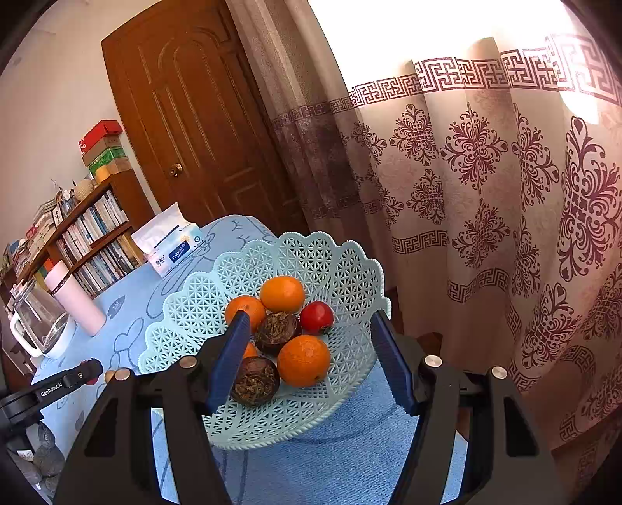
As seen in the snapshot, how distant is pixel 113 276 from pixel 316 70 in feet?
5.016

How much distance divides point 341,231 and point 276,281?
0.748 metres

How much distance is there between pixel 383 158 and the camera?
1.630 feet

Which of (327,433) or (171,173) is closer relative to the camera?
(327,433)

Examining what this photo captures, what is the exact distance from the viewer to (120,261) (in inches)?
42.84

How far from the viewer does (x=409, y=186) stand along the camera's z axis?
1.702 feet

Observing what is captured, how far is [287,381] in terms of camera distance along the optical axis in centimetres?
14.9

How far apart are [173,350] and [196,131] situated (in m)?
1.232

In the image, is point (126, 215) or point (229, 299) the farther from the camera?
point (126, 215)

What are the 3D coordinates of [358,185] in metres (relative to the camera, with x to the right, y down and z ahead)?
(0.182, -0.255, 0.840)

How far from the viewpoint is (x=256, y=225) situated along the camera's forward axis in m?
0.477

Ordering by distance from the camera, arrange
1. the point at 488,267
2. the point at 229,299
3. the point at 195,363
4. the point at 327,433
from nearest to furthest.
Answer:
the point at 195,363 < the point at 327,433 < the point at 229,299 < the point at 488,267

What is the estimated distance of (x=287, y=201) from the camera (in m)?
1.322

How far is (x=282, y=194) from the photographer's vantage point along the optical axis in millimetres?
1302

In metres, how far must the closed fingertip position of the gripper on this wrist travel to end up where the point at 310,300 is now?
0.106

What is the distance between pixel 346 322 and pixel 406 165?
445 millimetres

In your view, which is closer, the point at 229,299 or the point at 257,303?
the point at 257,303

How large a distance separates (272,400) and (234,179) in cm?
123.8

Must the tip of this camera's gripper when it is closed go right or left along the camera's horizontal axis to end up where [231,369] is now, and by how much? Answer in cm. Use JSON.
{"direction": "left", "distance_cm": 3.3}

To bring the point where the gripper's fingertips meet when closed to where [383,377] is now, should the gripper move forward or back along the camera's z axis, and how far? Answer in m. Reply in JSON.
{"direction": "forward", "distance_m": 0.020}

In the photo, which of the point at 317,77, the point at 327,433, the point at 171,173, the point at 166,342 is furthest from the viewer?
the point at 171,173

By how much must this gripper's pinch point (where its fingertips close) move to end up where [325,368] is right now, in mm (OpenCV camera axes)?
(10, 41, 19)

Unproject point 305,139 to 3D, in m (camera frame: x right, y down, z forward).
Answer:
(-0.010, -0.412, 0.786)

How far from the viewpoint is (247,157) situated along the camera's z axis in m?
1.180

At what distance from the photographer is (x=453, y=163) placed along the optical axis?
288 mm

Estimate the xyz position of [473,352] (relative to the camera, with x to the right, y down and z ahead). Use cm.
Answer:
(44.3, 26.3, 49.2)

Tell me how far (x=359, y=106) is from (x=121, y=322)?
65.4 centimetres
